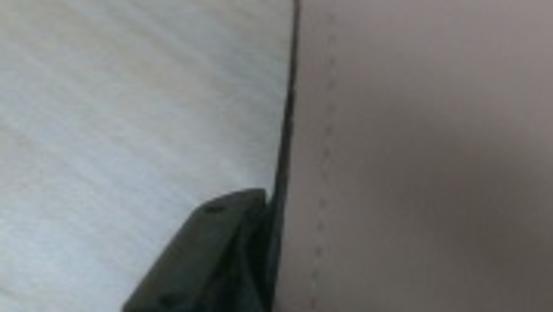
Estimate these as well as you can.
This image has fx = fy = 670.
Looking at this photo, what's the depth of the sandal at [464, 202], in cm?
about 7.8 cm

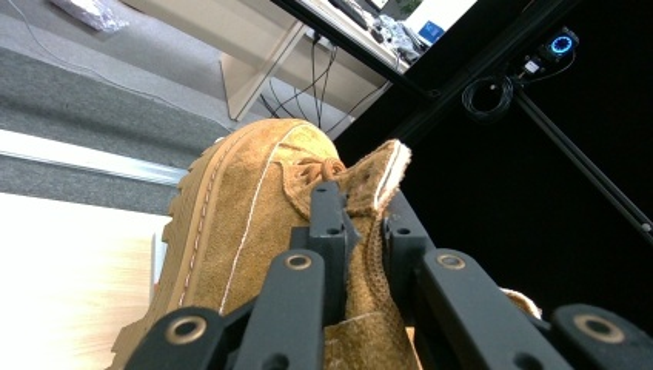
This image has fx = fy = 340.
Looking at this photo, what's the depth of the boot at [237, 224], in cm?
about 15.0 cm

